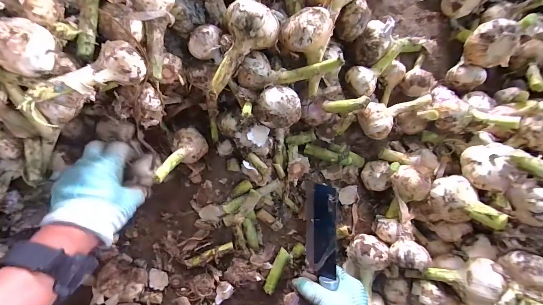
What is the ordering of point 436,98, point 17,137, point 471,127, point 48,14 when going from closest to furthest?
point 48,14
point 17,137
point 471,127
point 436,98

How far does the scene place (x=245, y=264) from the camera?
40.5cm

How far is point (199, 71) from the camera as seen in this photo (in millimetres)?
338

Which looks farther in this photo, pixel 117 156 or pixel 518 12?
pixel 518 12

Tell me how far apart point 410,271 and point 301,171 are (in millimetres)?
203

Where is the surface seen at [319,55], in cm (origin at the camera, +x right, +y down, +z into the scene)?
(6.1, -12.4, 34.5)

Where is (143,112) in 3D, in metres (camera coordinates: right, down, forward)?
(-0.153, -0.048, 0.325)

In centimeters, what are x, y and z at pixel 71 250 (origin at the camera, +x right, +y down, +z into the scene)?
(-18.6, 9.1, 25.2)

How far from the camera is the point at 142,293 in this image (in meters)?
0.385

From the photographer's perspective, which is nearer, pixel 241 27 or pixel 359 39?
pixel 241 27

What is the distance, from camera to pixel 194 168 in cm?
39.9

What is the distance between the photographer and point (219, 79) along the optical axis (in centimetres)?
32.9

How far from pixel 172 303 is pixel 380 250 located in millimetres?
310

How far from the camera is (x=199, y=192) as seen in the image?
40.5 cm

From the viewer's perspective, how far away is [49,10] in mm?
258

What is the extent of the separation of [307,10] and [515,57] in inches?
14.82

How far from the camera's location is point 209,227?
1.295ft

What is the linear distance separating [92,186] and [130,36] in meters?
0.166

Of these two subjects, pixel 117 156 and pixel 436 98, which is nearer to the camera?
pixel 117 156

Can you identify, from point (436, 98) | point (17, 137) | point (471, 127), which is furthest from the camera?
point (436, 98)

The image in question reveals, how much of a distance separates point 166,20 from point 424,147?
0.392 metres

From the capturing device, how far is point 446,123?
37.2 centimetres

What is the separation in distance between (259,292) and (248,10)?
38.7 centimetres
